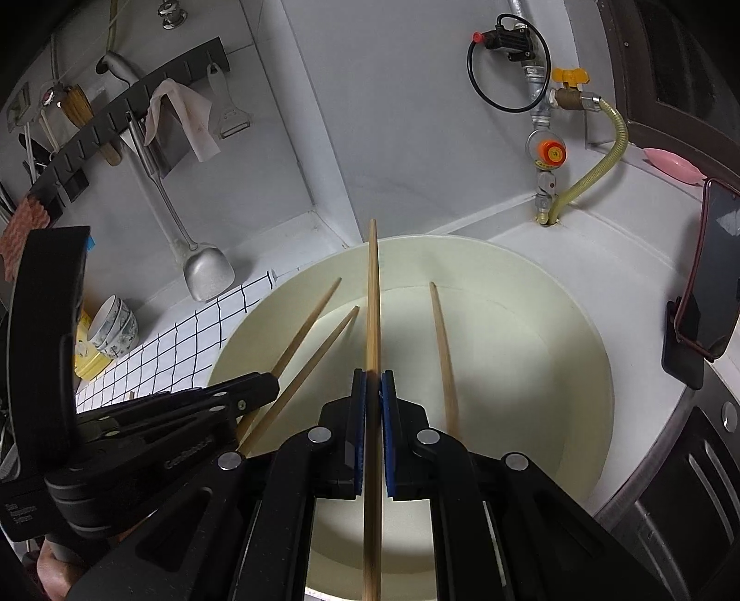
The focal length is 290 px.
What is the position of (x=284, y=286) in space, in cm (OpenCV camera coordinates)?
(-8.5, -2.8, 26.7)

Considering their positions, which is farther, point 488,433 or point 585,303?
point 585,303

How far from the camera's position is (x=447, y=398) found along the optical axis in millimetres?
203

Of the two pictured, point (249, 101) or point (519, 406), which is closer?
point (519, 406)

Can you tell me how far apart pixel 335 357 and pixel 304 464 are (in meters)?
0.199

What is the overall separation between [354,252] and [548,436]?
237mm

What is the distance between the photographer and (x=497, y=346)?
22.3 centimetres

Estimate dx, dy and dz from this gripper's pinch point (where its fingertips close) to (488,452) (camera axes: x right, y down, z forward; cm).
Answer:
(7.9, 5.7, 3.8)

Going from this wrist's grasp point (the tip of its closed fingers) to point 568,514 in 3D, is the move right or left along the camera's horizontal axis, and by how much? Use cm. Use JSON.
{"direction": "right", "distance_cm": 4.5}

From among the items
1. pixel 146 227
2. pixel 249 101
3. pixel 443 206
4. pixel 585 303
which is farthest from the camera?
pixel 146 227

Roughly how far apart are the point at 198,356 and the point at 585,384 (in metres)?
0.441

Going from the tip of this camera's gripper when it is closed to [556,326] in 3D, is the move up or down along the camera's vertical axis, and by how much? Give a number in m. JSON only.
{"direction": "up", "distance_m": 0.028}

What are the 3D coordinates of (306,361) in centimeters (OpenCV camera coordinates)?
(-6.3, 4.4, 26.6)

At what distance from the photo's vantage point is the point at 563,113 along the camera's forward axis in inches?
9.42

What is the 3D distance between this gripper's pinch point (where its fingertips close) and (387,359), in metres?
0.117

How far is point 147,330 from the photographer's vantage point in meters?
0.465

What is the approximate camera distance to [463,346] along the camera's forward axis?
0.763 ft

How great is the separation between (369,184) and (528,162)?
257 mm

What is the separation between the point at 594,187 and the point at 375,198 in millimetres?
310

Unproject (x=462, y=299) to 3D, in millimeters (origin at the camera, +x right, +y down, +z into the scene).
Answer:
(88, -15, 266)

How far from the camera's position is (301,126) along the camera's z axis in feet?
1.010

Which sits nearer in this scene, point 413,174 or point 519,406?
point 519,406

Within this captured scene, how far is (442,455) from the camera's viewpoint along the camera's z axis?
0.069 m

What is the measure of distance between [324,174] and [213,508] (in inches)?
14.17

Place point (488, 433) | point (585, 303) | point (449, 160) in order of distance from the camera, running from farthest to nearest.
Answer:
point (449, 160), point (585, 303), point (488, 433)

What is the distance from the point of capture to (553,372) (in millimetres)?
187

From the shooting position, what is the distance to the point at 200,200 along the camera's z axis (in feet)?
1.392
